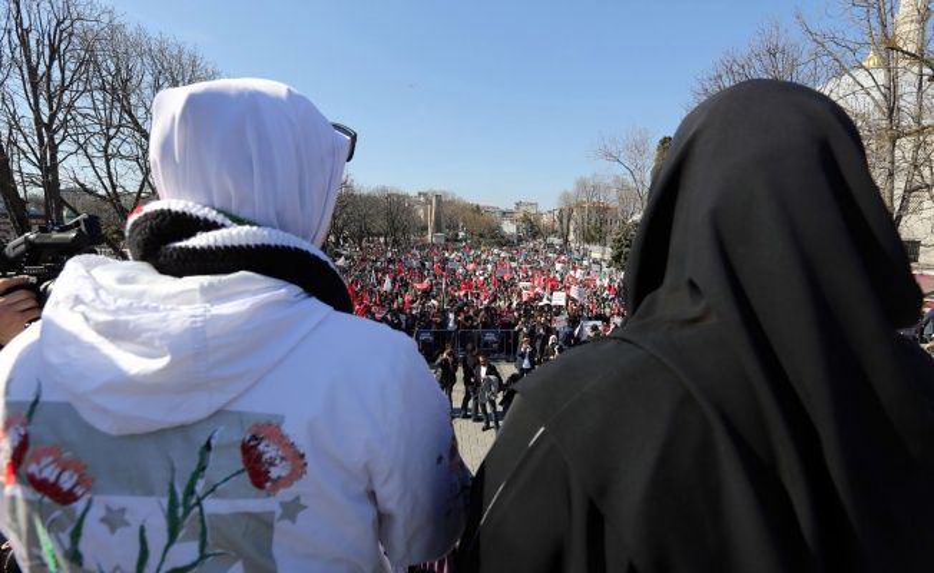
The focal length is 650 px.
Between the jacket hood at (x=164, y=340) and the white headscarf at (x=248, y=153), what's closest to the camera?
jacket hood

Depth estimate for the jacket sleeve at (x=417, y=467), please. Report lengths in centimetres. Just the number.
74.7

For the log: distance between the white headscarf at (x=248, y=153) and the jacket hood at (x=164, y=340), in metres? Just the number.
0.243

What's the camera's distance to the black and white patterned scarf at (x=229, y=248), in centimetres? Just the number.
73.6

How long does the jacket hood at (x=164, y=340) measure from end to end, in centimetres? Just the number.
31.0

